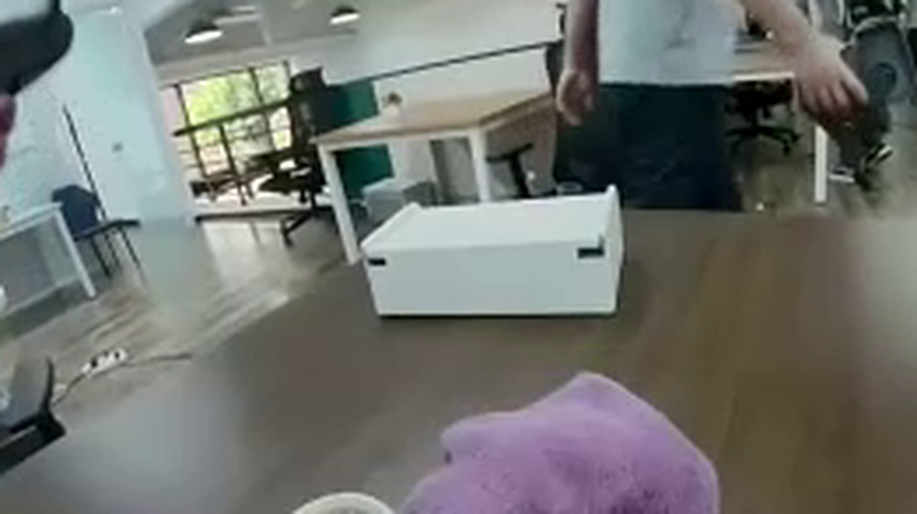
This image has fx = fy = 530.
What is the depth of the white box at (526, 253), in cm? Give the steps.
Real size: about 24.7 cm
Edge pixels: (365, 253), (621, 253)
Size in pixels = 621 - 365 = 256 px
Distance from the camera = focal length * real size / size in pixels = 530 * 24.7 / 256 = 51.1 cm
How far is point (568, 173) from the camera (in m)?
2.00
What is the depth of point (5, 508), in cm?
34.5
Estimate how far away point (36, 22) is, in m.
0.17
